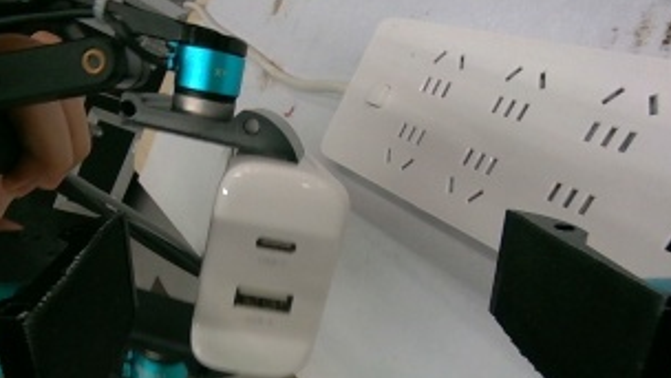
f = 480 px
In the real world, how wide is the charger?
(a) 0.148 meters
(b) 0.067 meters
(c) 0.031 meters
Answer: c
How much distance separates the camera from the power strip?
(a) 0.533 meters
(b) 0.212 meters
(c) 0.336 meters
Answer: b
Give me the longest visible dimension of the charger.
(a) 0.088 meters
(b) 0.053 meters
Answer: b
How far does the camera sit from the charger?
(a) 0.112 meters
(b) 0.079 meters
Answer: a
